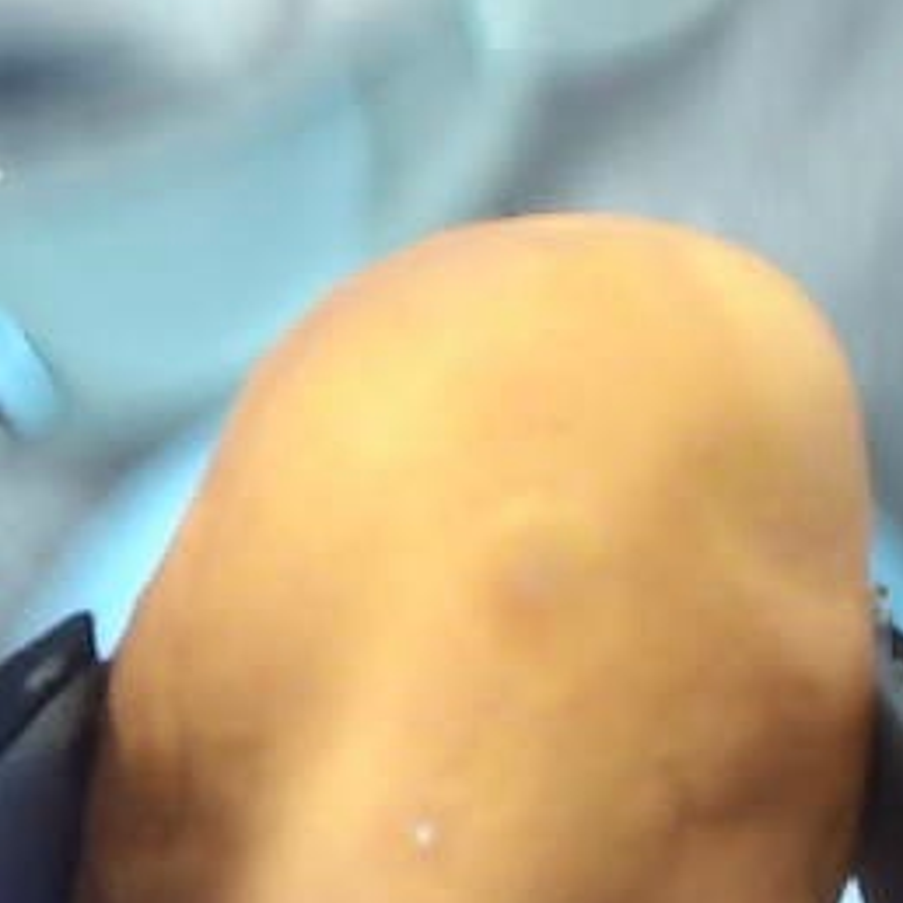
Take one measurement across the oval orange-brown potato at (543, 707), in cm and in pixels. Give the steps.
Physical size: about 5.5 cm
Opposite edges: (106, 707), (873, 707)
Size in the image = 873 - 106 = 767 px
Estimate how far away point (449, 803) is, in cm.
9.3
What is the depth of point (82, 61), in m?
0.371
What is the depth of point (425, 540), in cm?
9.9
